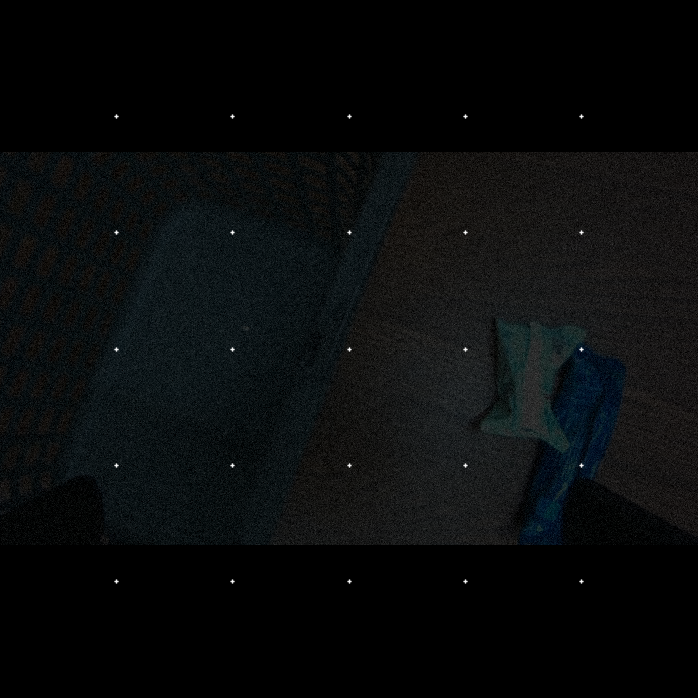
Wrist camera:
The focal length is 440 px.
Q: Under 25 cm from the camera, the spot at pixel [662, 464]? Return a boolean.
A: false
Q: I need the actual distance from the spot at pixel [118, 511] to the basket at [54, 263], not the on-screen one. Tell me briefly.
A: Somewhere around 26 cm.
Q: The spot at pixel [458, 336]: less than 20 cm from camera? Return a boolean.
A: false
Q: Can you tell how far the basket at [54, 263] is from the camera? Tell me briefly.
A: About 36 cm from the camera.
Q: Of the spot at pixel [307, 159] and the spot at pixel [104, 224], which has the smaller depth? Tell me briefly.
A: Looks like the spot at pixel [307, 159].
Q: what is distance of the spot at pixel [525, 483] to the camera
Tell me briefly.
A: Estimated at 45 cm.
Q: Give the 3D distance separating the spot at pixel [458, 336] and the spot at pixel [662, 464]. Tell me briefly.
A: Approximately 23 cm.
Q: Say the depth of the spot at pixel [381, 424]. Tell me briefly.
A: 46 cm or so.
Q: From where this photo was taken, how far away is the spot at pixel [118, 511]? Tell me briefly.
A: The spot at pixel [118, 511] sits about 45 cm away.
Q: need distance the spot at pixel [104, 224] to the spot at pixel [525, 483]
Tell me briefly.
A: 48 cm
